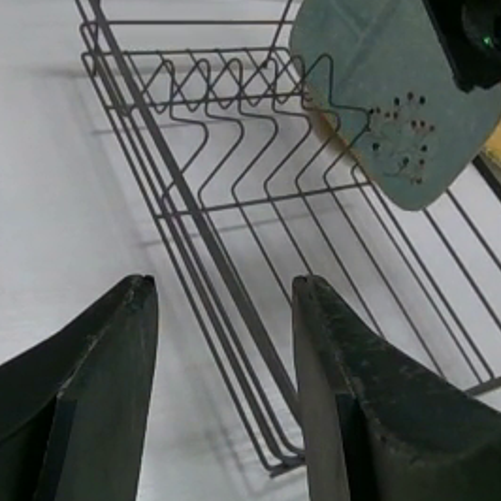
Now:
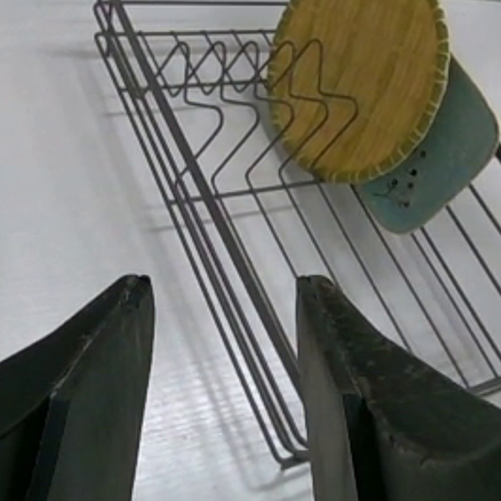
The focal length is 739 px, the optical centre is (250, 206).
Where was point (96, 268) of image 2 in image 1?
[85, 282]
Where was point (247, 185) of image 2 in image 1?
[233, 199]
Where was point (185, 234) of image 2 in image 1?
[172, 247]
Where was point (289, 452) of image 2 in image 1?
[277, 459]
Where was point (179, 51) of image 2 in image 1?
[165, 69]
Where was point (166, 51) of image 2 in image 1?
[152, 70]
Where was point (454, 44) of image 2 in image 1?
hidden
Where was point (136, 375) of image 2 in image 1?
on the gripper
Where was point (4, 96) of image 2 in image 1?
out of view
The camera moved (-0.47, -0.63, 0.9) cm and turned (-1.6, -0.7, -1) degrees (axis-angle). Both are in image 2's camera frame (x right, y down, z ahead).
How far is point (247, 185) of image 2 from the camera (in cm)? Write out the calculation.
Match in image 1: (233, 199)
Lens distortion: small
With the camera's turn undone = (233, 199) rotated by (1.6, 0.7, 1) degrees = (242, 178)
Shift in y = 178 − 185 = -7 px, too small to triangulate
Estimated depth ≈ 58.0 cm
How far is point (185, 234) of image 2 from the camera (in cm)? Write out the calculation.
Match in image 1: (172, 247)
Lens distortion: small
With the camera's turn undone = (172, 247) rotated by (1.6, 0.7, 1) degrees = (181, 225)
Shift in y = 225 − 234 = -9 px, too small to triangulate
Estimated depth ≈ 53.1 cm
